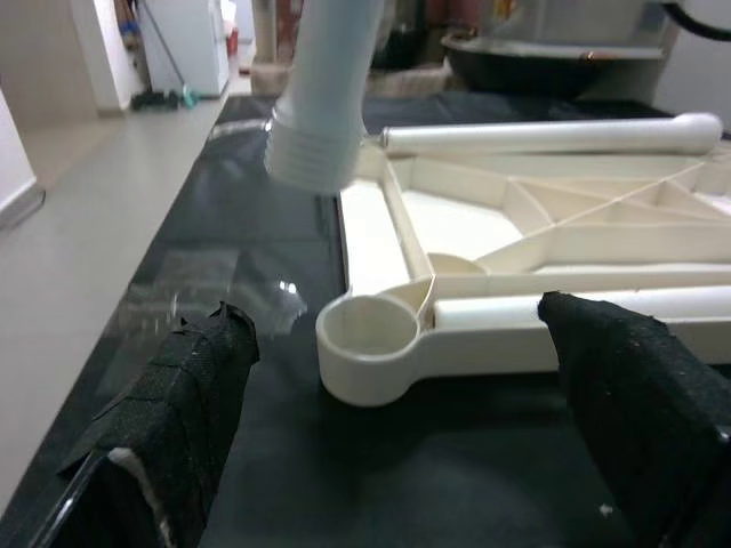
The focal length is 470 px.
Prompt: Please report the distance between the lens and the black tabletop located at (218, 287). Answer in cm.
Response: 32.8 centimetres.

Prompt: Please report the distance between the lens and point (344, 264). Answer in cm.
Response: 34.4 centimetres.

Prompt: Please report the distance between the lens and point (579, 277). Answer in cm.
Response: 28.8 centimetres.

